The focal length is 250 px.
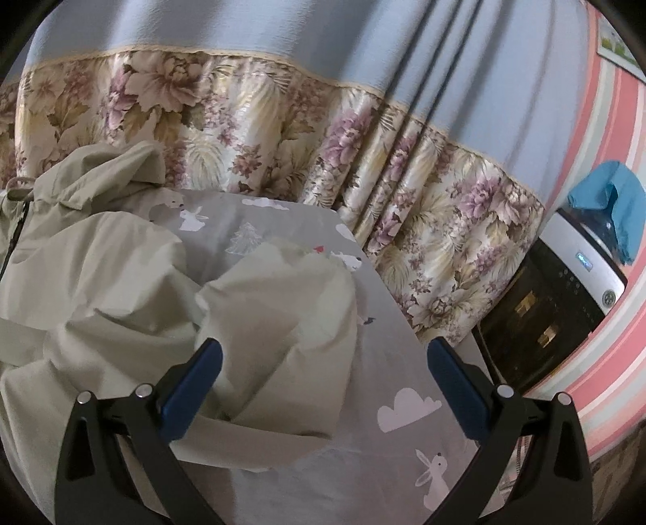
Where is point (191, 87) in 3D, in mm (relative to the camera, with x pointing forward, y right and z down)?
(324, -245, -330)

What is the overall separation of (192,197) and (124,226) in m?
0.192

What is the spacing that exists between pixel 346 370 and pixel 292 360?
0.046m

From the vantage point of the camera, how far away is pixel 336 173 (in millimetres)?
449

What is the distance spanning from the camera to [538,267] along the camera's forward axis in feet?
1.922

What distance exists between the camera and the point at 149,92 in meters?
0.267

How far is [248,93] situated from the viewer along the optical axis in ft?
1.038

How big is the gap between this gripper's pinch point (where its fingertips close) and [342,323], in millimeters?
77

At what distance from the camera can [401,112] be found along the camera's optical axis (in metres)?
0.390

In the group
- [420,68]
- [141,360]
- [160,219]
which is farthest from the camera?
[420,68]

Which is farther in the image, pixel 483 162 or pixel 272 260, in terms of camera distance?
pixel 483 162

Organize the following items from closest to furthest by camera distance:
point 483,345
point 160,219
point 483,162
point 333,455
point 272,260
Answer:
point 333,455
point 272,260
point 160,219
point 483,162
point 483,345

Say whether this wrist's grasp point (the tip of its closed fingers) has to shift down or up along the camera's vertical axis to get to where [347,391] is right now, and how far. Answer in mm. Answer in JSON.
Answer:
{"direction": "down", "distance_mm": 74}

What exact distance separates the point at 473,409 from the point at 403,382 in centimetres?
17.9

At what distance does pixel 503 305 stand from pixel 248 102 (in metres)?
0.919

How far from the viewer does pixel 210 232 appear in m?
0.301

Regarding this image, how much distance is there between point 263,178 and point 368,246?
1.072ft

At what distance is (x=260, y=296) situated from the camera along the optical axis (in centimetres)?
17.8

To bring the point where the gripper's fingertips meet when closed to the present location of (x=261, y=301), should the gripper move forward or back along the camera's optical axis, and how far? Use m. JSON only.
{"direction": "forward", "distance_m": 0.046}

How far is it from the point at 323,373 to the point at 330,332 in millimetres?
38

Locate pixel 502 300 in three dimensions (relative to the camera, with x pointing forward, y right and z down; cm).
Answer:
(69.3, 61.6, 11.9)

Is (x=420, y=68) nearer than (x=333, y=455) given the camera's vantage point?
No

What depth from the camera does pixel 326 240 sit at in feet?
1.273

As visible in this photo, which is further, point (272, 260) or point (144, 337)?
point (272, 260)

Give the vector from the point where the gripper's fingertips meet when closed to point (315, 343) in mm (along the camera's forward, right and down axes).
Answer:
(50, -7, 21)

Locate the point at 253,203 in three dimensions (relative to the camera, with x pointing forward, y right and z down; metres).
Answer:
(0.397, -0.118, -0.104)

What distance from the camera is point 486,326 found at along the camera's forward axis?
0.740 metres
